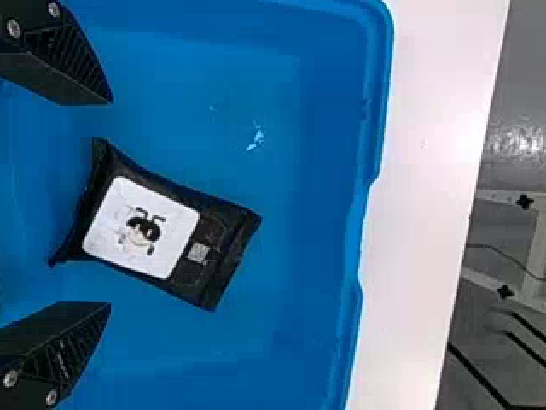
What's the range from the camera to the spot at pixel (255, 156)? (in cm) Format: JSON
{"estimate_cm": 30.8}
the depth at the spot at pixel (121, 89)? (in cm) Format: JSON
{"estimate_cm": 25.7}
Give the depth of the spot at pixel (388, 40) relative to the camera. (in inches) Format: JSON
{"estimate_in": 9.9}
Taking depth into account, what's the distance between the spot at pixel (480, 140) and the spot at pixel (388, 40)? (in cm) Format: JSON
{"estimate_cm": 20.2}
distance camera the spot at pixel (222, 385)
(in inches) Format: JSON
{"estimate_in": 12.2}
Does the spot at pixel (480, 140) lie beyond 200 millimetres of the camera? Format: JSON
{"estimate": true}
